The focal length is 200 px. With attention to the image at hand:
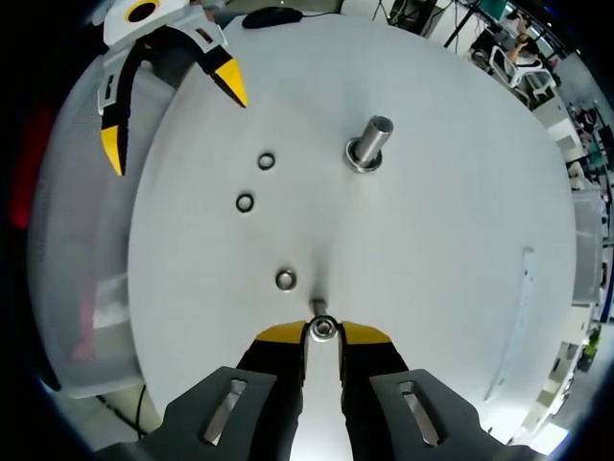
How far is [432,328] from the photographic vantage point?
0.181m

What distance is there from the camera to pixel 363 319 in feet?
0.587

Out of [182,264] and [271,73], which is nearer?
[182,264]

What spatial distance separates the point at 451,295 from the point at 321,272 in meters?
0.153

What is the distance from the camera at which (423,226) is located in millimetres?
191

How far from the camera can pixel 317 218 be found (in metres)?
0.186

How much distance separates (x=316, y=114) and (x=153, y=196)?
0.207 meters

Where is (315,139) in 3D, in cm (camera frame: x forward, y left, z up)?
(19.4, -0.2, 9.7)

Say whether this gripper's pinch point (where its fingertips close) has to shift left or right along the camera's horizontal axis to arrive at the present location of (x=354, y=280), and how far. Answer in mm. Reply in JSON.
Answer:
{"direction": "right", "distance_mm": 34}

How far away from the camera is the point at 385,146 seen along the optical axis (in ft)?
0.647

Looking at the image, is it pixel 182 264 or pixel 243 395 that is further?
pixel 182 264

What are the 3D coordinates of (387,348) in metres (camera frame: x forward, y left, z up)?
(0.077, -0.033, -0.051)

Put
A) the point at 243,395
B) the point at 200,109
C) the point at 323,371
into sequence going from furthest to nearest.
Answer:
the point at 200,109
the point at 323,371
the point at 243,395

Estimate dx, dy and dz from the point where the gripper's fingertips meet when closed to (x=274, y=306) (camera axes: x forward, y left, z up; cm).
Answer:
(5.1, 3.9, -0.4)

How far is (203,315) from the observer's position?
171mm

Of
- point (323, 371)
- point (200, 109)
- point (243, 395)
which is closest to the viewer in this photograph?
point (243, 395)

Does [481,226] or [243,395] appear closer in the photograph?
[243,395]

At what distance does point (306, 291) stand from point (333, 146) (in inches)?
5.67

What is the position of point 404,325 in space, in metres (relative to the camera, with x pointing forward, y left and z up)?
(0.180, -0.094, -0.093)

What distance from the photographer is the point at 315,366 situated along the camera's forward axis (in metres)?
0.172

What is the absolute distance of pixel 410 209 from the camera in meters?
0.192

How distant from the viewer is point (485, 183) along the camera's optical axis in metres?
0.204

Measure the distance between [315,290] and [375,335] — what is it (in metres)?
0.097

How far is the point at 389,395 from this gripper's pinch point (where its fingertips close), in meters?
0.080

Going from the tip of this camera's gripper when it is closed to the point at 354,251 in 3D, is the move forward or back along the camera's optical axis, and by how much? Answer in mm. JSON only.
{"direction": "forward", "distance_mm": 59}

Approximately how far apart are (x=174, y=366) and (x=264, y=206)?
21.9 cm

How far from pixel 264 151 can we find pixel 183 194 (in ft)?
0.319
